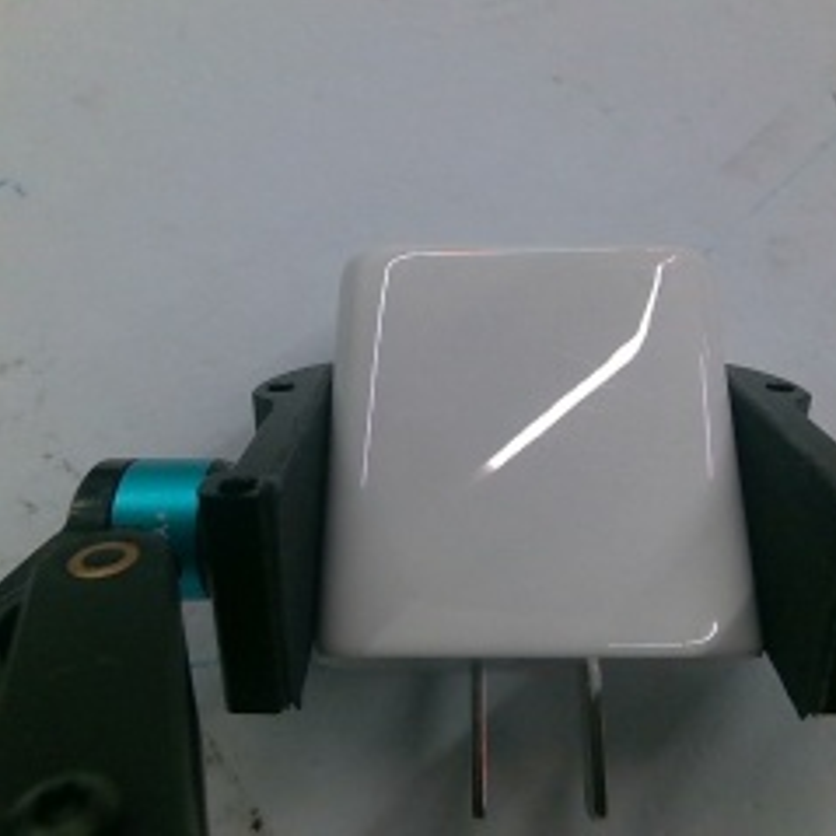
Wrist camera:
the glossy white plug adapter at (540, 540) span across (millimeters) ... 41
